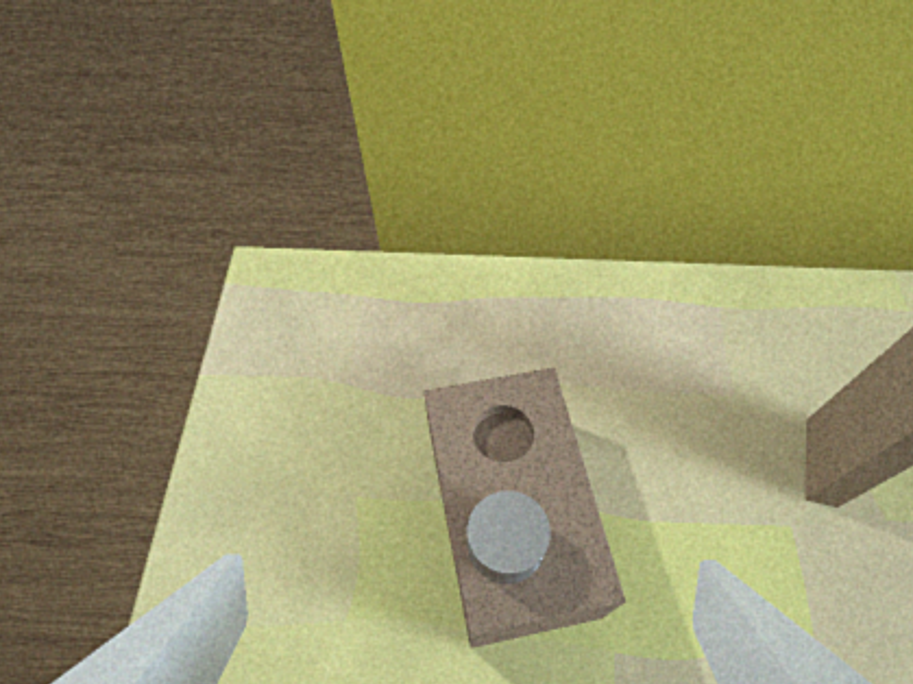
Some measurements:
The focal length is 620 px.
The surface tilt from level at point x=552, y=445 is 0°.
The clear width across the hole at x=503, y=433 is 25 mm.
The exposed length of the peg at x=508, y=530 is 20 mm.
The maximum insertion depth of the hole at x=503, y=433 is 8 mm.
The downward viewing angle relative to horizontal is 58°.
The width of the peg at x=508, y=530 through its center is 29 mm.
